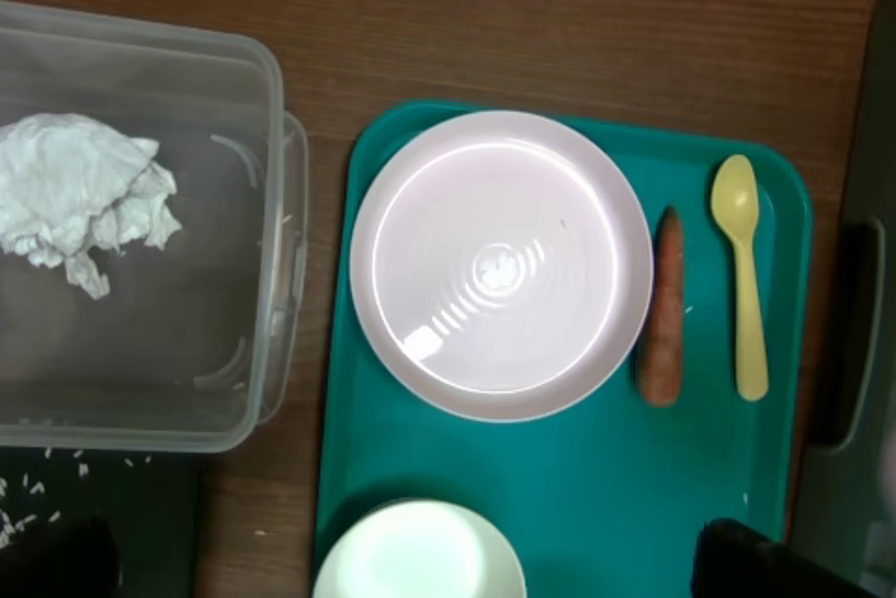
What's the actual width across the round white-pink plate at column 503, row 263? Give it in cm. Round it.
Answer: The true width of the round white-pink plate at column 503, row 263 is 19 cm.
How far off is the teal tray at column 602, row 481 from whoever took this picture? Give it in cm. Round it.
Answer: The estimated depth of the teal tray at column 602, row 481 from the camera is 39 cm.
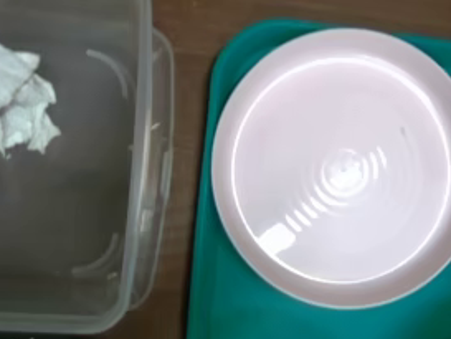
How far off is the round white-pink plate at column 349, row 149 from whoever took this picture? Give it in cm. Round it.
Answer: The estimated depth of the round white-pink plate at column 349, row 149 from the camera is 37 cm.
